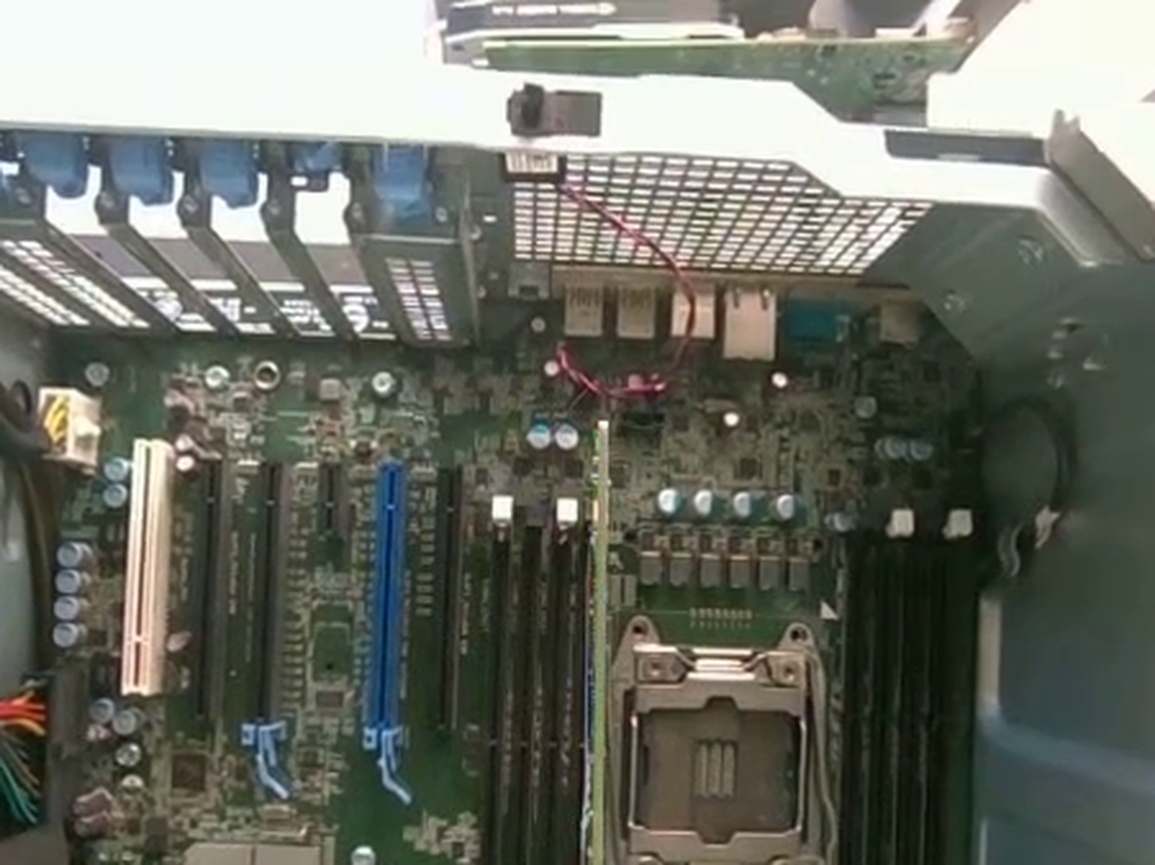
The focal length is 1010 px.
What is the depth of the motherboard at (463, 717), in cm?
34.9
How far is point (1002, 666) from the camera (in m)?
0.34
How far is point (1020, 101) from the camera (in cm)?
22.6
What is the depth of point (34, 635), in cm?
35.0
